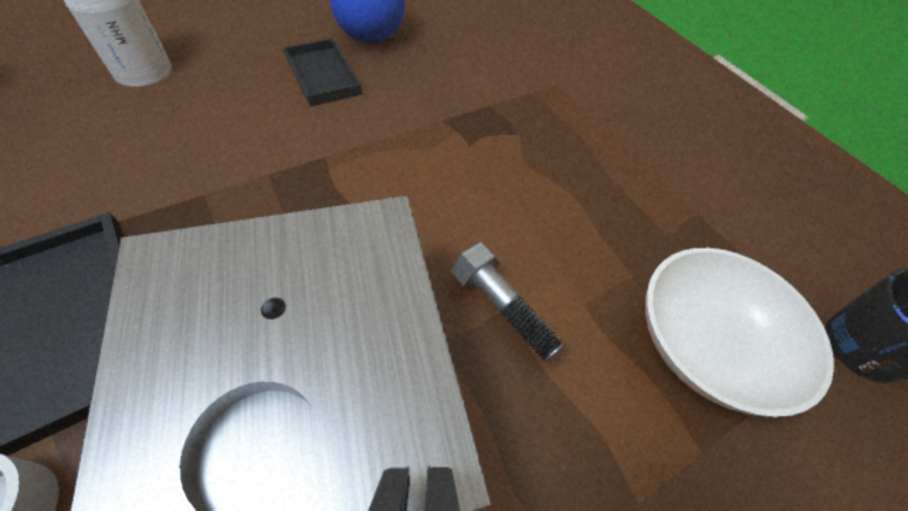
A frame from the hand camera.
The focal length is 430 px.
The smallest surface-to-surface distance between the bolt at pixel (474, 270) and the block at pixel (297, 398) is 0.022 m.
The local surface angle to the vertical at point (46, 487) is 2°.
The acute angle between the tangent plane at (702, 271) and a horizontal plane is 55°.
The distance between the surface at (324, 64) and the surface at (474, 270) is 0.255 m.
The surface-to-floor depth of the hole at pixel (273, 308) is 0.013 m.
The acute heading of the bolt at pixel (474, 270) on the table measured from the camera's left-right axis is 52°.
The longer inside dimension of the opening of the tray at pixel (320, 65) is 0.069 m.
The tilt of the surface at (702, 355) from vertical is 90°.
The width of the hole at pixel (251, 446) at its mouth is 0.046 m.
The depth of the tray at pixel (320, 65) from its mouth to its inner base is 0.008 m.
